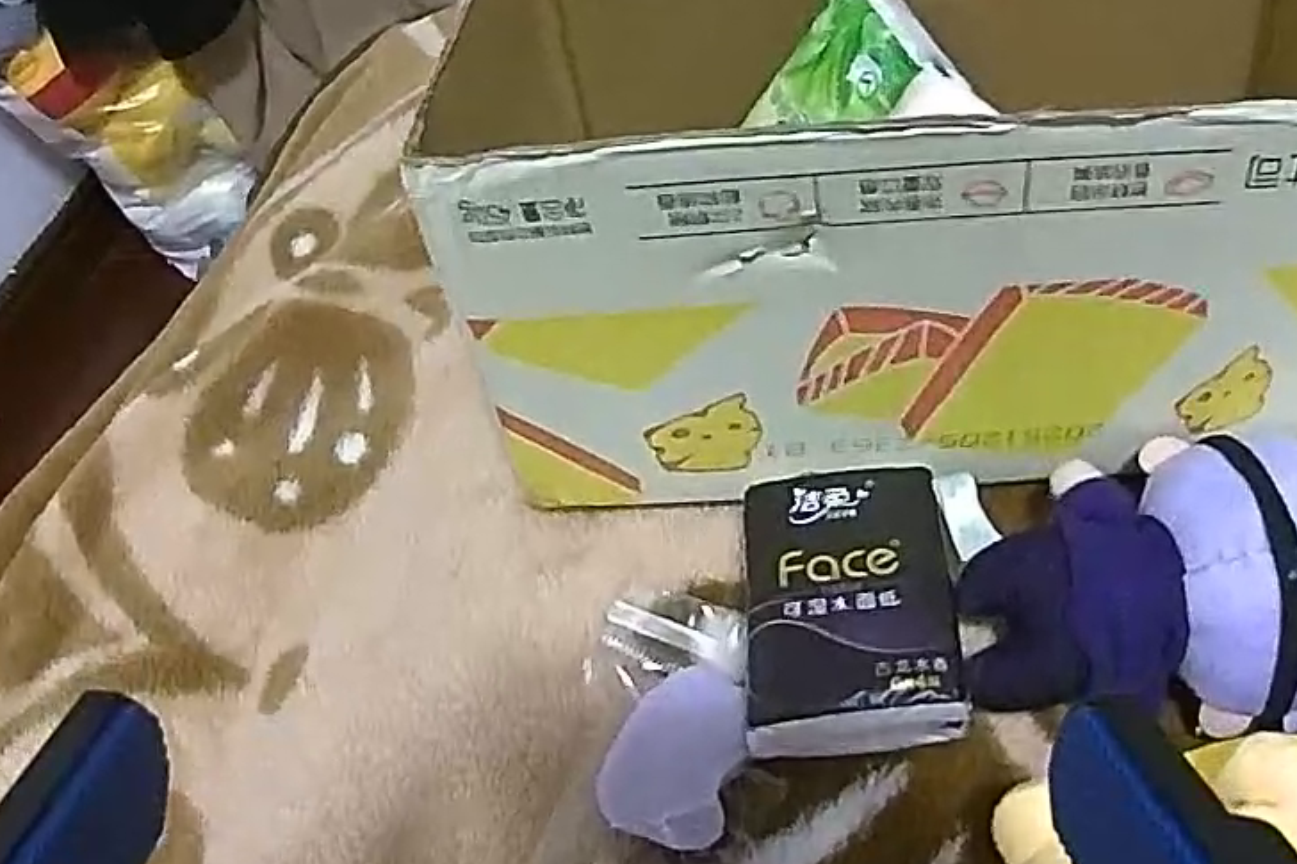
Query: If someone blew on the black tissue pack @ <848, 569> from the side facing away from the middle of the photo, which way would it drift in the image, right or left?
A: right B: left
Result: B
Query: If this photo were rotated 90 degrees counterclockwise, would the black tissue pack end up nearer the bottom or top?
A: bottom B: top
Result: B
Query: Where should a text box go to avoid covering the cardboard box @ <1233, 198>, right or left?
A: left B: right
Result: A
